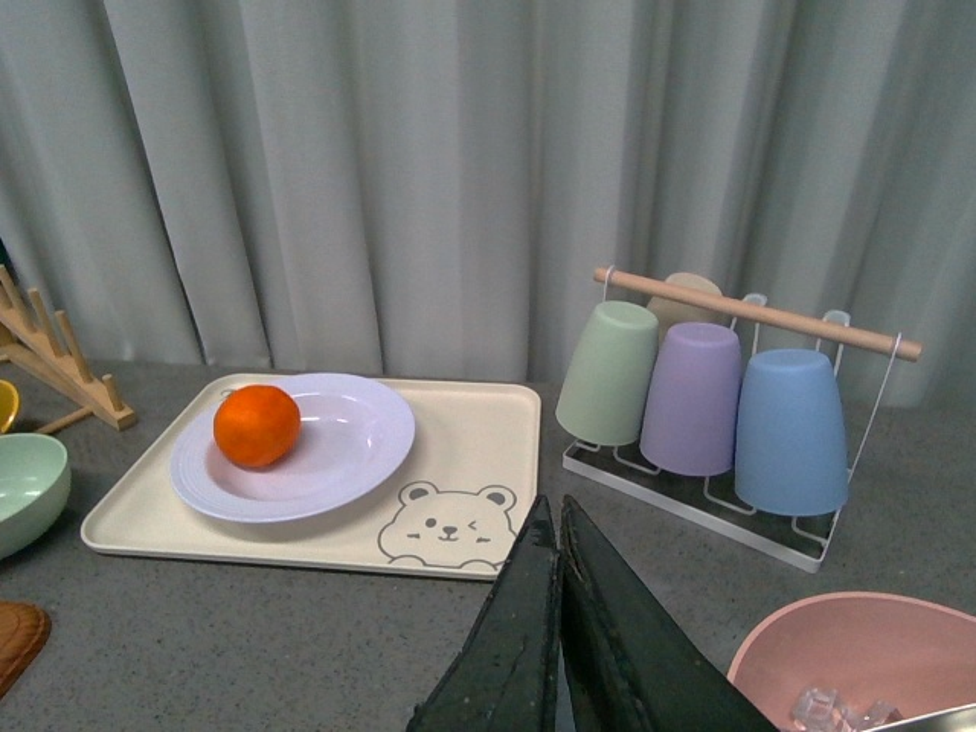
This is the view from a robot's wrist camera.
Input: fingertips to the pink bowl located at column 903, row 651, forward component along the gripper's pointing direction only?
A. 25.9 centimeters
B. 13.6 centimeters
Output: B
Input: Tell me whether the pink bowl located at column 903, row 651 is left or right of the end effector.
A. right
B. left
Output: A
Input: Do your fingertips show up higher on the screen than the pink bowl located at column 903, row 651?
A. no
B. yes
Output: B
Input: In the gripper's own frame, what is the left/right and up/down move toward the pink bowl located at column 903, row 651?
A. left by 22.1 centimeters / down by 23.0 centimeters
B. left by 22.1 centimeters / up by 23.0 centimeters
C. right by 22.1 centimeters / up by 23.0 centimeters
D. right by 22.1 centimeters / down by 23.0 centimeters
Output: D
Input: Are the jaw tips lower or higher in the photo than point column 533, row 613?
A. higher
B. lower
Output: A
